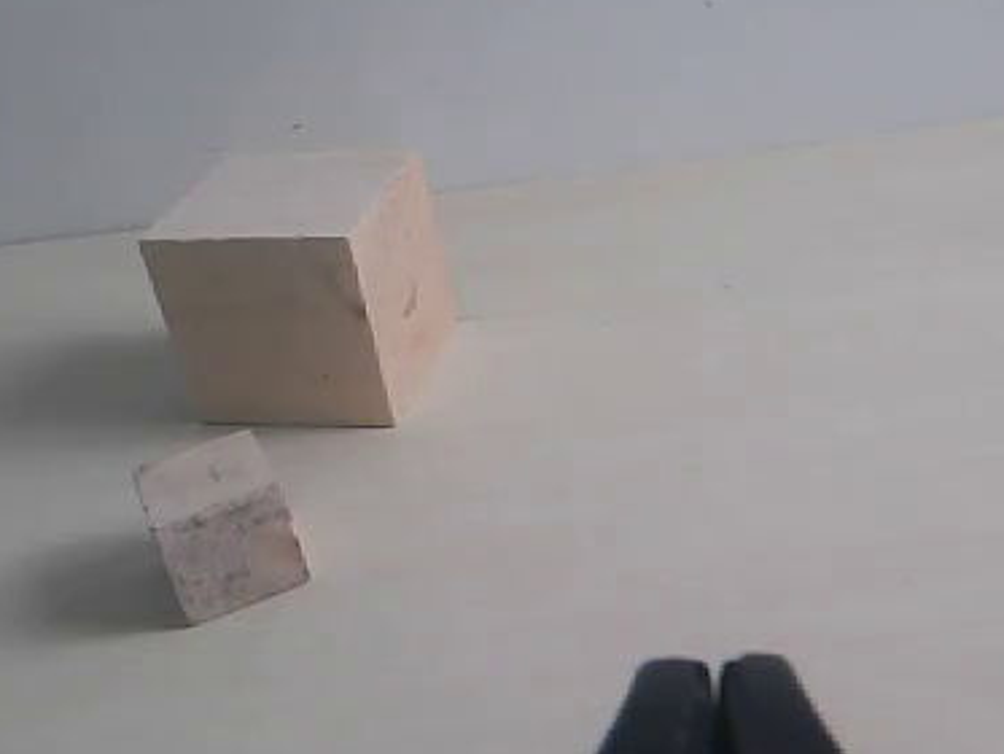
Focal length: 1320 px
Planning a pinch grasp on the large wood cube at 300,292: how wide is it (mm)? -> 110 mm
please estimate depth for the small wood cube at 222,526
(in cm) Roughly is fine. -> Maybe 39 cm.
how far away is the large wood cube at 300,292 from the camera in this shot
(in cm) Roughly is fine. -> Roughly 46 cm.
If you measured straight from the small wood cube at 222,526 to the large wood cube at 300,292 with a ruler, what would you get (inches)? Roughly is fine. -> About 4 in.
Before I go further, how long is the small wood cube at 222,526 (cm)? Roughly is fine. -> Looks like 5 cm.
